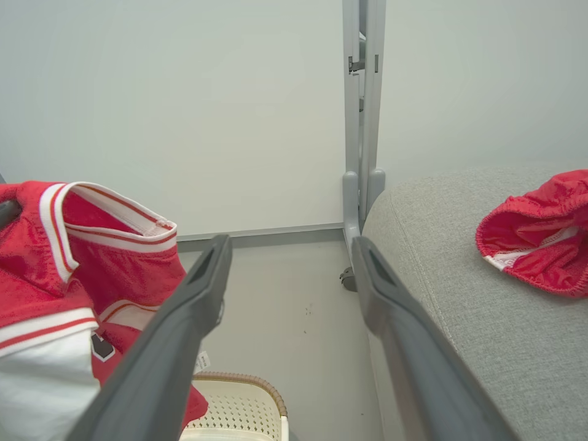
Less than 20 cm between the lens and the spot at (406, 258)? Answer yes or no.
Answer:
no
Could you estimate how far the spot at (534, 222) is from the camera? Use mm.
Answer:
287 mm
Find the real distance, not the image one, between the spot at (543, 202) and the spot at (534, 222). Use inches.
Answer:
0.7 in
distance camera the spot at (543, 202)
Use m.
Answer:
0.284 m
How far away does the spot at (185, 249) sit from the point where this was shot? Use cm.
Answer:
95.7 cm
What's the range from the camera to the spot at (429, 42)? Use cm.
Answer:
61.8 cm
